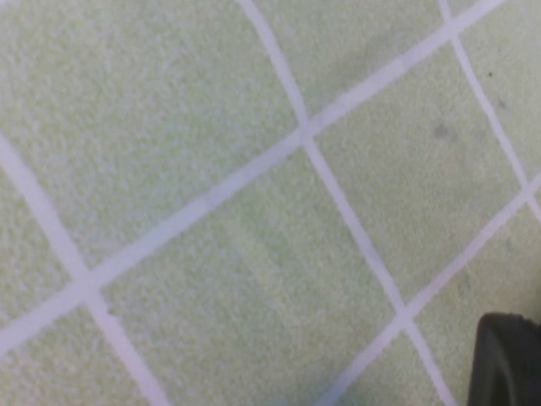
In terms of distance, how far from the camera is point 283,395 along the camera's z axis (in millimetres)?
115

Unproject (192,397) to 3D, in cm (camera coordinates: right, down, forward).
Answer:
(-1.2, 3.0, 10.6)

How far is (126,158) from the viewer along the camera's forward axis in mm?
108

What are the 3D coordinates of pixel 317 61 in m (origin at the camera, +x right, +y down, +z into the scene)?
(0.009, -0.026, 0.130)

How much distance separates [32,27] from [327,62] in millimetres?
53

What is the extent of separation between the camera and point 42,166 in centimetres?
10.1

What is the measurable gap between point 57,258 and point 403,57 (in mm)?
81

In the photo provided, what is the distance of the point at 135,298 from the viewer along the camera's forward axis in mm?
104

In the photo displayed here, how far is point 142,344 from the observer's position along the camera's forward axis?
10.3cm

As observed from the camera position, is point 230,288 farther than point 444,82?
No

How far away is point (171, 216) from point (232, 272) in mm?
14

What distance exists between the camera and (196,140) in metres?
0.114

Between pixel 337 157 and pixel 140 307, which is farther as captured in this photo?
pixel 337 157

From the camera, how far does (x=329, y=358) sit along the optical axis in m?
0.121

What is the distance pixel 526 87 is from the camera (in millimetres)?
164

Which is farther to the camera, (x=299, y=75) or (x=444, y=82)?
(x=444, y=82)

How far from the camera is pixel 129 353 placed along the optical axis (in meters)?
0.102

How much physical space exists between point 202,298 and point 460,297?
0.059 meters

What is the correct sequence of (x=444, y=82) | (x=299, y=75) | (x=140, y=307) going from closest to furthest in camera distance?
(x=140, y=307) < (x=299, y=75) < (x=444, y=82)

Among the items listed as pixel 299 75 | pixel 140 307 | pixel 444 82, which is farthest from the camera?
pixel 444 82

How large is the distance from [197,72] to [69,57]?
0.068 feet

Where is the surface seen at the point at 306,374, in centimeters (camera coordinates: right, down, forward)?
(0.6, 2.9, 11.8)

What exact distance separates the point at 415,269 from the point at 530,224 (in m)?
0.038
